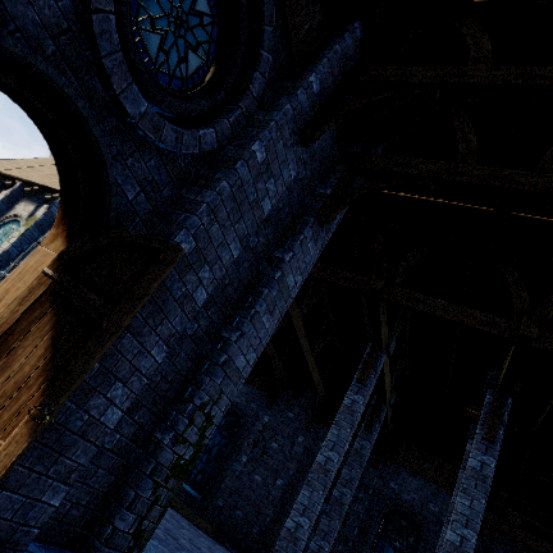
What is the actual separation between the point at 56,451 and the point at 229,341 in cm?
257

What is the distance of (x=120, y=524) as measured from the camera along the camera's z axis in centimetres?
456

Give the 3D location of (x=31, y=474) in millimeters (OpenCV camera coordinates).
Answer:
(-2012, 1597, 3265)

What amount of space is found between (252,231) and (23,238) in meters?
11.3

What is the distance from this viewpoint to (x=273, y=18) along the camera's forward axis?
4.63 m

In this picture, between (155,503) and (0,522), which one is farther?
(155,503)

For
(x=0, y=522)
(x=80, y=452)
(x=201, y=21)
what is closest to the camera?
(x=0, y=522)

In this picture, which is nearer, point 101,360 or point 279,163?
point 101,360

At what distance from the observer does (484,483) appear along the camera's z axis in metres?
10.3

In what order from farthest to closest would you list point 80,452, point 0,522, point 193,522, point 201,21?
1. point 193,522
2. point 201,21
3. point 80,452
4. point 0,522

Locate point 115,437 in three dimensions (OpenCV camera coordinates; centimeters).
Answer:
(-178, 173, 446)

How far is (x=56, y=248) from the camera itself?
341 centimetres

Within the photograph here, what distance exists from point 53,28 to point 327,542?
49.0ft

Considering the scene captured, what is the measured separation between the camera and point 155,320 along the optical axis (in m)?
4.02

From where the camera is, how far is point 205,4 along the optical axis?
13.4 feet

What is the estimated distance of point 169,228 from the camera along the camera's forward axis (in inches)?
161

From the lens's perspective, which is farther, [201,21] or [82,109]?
[201,21]

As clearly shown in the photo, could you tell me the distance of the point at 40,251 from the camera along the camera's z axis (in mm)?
3457

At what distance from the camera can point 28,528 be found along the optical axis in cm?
342

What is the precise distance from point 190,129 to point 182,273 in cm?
155

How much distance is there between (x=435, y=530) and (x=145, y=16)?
731 inches

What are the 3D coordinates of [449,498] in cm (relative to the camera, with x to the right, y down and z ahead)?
(619, 807, 1699)

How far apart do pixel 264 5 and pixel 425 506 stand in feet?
58.6
